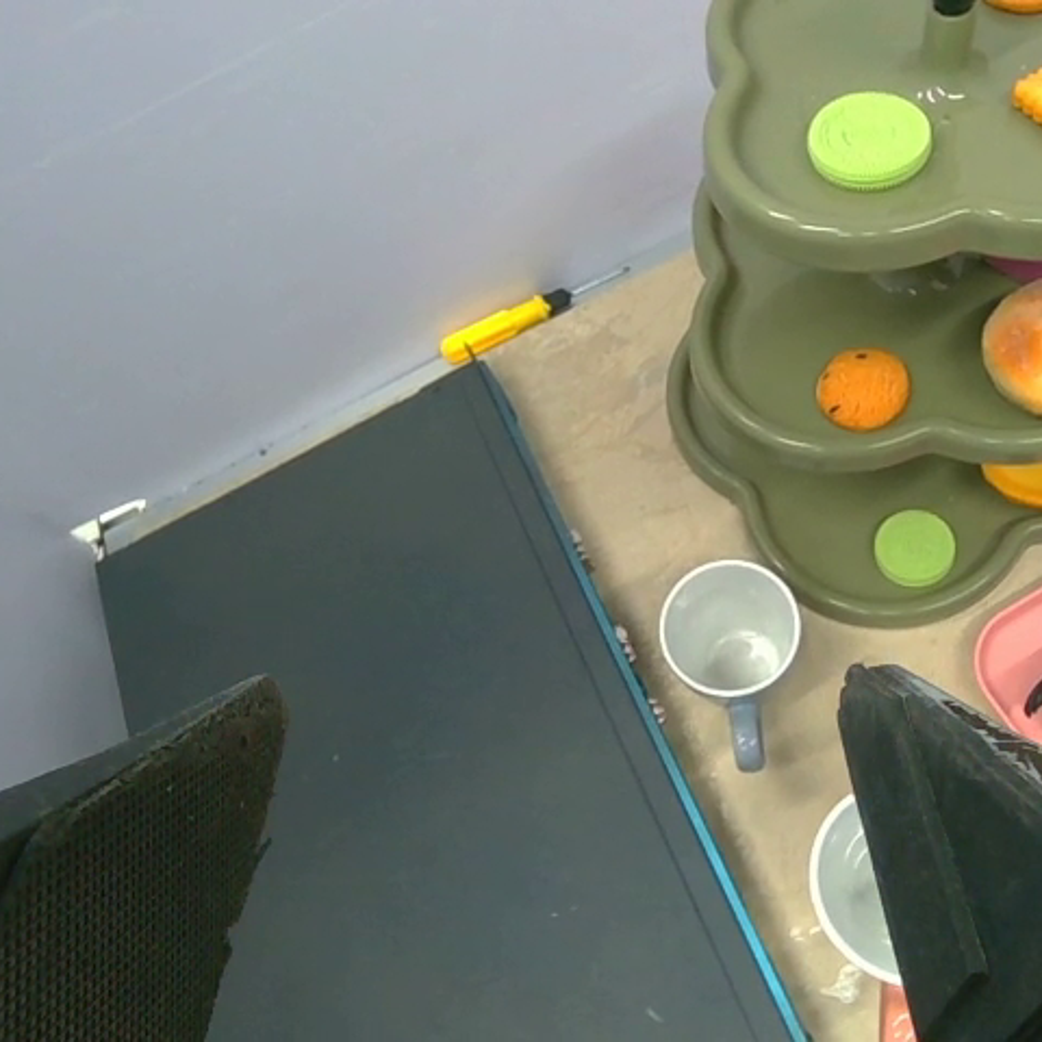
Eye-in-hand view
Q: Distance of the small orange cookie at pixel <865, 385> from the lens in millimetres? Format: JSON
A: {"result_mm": 426}
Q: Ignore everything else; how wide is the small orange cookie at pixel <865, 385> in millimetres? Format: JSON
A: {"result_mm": 42}
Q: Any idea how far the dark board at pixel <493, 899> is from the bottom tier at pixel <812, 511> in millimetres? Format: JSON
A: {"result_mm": 279}
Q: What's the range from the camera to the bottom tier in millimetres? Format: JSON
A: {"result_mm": 554}
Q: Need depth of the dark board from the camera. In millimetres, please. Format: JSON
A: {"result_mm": 473}
